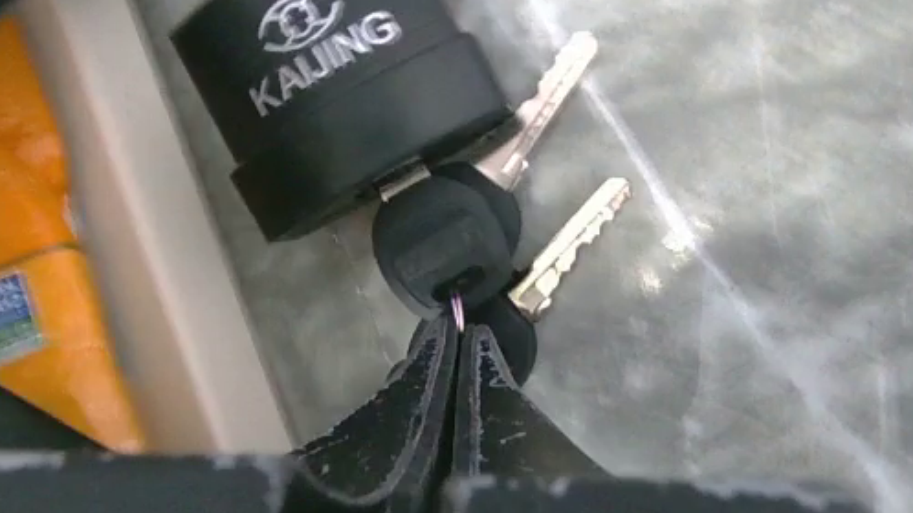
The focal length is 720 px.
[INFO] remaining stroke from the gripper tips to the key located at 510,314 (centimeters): 0.6
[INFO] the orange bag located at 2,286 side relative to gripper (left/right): left
